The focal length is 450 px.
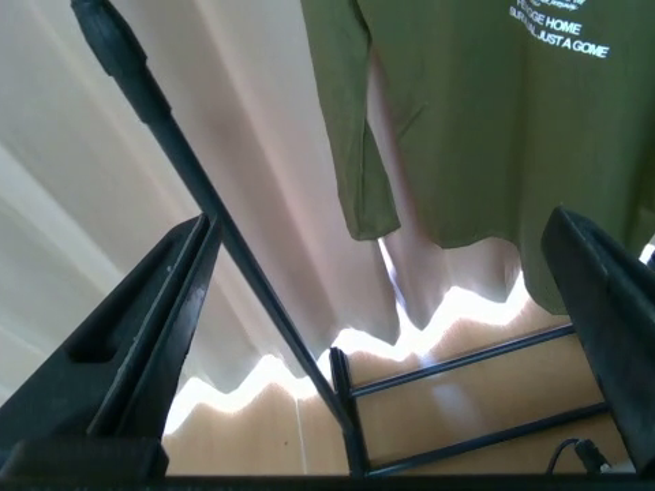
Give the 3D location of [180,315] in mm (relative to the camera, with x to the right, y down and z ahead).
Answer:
(-41, 20, 128)

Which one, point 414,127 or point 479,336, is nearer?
point 414,127

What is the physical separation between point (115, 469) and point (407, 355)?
3.088 ft

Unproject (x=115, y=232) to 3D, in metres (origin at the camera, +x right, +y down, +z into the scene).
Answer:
(-0.306, -0.019, 0.668)

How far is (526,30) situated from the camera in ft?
1.170

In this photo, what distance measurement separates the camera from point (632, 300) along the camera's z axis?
0.113 meters

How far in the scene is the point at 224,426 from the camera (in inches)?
39.84

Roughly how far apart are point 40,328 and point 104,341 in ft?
2.654

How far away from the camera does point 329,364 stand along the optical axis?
101.6 centimetres

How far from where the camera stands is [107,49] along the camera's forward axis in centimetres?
33.0

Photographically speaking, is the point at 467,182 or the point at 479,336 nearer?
the point at 467,182

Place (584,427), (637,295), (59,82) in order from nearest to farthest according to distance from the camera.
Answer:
(637,295) → (59,82) → (584,427)

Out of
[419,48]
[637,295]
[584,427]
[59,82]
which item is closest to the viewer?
[637,295]

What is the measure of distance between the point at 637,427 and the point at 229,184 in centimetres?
62.6

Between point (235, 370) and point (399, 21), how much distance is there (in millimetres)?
821

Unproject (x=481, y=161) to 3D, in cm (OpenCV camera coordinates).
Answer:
(16.9, -9.3, 49.1)

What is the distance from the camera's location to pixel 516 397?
0.859m

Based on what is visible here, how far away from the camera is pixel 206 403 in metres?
1.058

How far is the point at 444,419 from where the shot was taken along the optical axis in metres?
0.873

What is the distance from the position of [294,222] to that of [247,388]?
46.6cm

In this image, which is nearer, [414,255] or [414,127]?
[414,127]

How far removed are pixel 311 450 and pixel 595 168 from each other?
77.0 cm

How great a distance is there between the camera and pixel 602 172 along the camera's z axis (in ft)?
1.266
